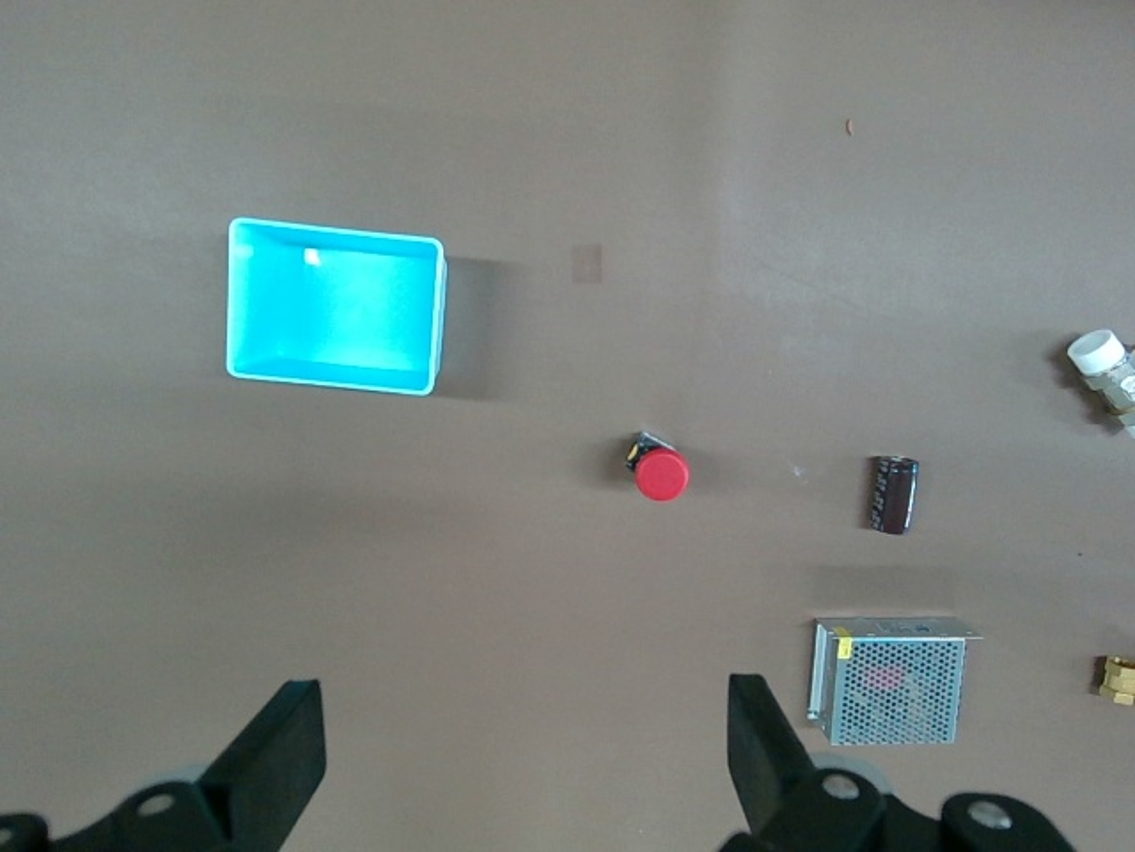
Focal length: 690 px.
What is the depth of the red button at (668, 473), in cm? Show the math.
Actual size ≈ 3.8 cm
Opposite edges: (635, 473), (688, 473)
Size in the image = 688 - 635 = 53 px
Distance = focal length * actual size / size in the image = 690 * 3.8 / 53 = 49.5 cm
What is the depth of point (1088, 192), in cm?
54.9
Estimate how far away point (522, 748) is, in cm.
60.9
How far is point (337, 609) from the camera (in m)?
0.581
